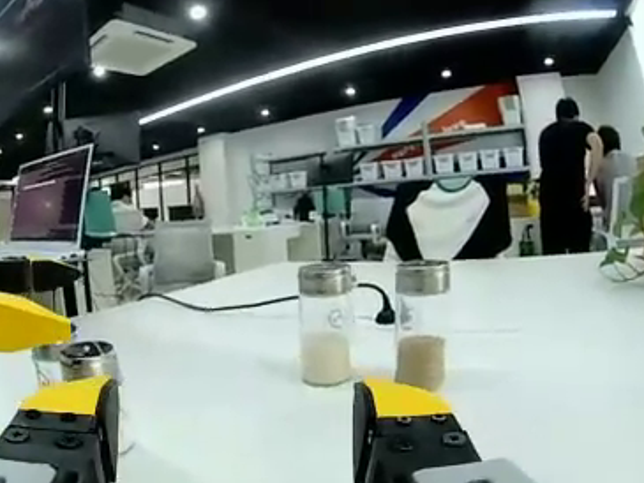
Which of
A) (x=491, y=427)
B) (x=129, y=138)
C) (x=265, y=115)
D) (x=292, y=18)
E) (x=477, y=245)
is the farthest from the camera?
(x=265, y=115)

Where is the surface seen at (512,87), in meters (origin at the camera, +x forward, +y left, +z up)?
(4.406, -2.781, 2.021)

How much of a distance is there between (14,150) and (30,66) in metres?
5.081

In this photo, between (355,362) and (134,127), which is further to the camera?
(134,127)

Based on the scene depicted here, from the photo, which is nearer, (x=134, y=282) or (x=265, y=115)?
(x=134, y=282)

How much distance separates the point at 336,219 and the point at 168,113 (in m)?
2.765

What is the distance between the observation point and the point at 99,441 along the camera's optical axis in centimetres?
6.4

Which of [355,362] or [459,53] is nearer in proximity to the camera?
[355,362]

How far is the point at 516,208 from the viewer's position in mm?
2840

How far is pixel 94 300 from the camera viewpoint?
192.2 centimetres

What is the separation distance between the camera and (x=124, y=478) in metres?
0.197

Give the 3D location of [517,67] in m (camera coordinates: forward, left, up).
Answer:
(4.263, -2.865, 2.262)

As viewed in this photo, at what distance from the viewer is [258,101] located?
5.279 m

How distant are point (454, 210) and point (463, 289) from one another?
0.520m

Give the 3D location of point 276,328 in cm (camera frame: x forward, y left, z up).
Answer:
(57.2, 6.8, -13.7)

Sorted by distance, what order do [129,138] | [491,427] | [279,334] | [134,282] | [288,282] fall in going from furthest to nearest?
[134,282] → [129,138] → [288,282] → [279,334] → [491,427]

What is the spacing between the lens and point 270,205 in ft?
18.084

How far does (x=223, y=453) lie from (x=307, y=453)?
6.4 cm

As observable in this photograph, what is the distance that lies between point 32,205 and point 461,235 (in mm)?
1243

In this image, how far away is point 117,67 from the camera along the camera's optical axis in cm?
298.1

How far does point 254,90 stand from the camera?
16.450 feet

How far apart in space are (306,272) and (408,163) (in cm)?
494.5

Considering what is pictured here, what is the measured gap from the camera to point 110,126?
1.817 metres
